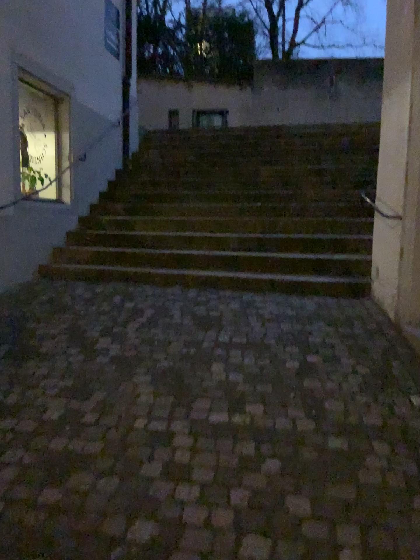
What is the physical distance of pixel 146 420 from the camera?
2262 millimetres

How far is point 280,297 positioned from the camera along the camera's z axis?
420 centimetres

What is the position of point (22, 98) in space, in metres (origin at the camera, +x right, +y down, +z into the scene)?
(-1.78, -1.66, 4.38)

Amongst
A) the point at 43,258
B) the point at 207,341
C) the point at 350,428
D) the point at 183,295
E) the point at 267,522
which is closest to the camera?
the point at 267,522

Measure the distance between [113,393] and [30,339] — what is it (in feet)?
3.59

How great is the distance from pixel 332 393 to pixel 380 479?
0.66 m

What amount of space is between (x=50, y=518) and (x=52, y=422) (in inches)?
25.4

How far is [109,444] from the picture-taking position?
208 cm

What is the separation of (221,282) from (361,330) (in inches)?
61.9

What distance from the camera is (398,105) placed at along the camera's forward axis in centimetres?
352

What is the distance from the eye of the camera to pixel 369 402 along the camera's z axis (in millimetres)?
2402

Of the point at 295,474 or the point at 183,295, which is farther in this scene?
the point at 183,295

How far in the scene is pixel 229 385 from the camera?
2584mm

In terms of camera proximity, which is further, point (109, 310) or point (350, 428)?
point (109, 310)

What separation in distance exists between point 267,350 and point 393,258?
139cm

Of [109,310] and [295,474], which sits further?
[109,310]

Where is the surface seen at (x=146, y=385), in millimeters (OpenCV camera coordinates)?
(-352, 626, 2600)

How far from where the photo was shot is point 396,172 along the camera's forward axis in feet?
12.0

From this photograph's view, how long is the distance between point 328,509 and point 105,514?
31.9 inches

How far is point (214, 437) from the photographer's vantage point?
2.12m

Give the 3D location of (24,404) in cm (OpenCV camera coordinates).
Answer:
(-96, 68, 240)

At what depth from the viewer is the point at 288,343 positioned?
10.3 ft

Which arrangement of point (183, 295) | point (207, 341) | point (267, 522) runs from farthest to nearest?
1. point (183, 295)
2. point (207, 341)
3. point (267, 522)
